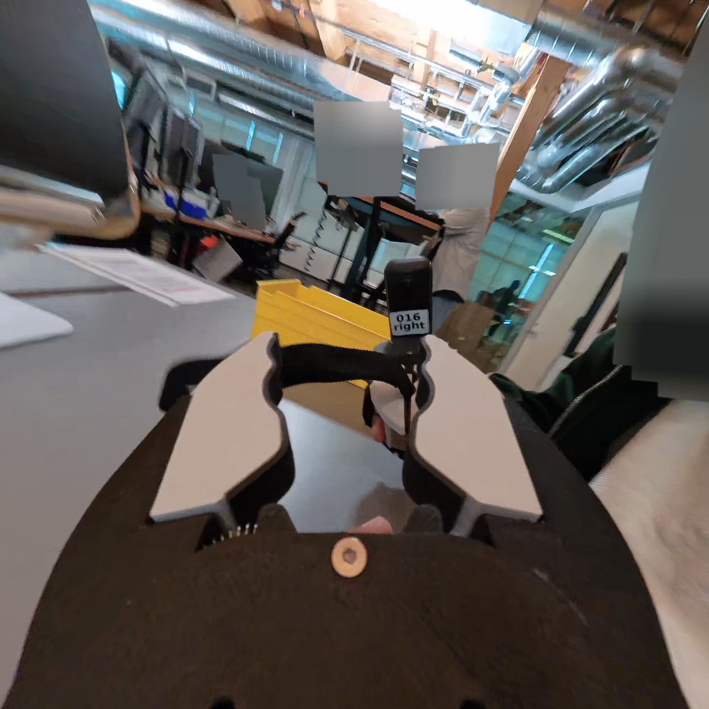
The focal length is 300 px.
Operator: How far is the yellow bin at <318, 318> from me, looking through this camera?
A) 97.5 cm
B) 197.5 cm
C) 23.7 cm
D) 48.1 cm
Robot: D
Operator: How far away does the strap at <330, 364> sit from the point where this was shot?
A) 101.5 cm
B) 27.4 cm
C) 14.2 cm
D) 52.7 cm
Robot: C
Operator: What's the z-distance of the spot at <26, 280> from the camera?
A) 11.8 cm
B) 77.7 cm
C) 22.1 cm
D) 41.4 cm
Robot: D
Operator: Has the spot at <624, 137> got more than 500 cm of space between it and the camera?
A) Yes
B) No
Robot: B
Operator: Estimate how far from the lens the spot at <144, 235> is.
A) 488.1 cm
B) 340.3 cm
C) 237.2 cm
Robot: C
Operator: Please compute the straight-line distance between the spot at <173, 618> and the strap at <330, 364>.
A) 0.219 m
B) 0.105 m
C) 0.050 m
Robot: B
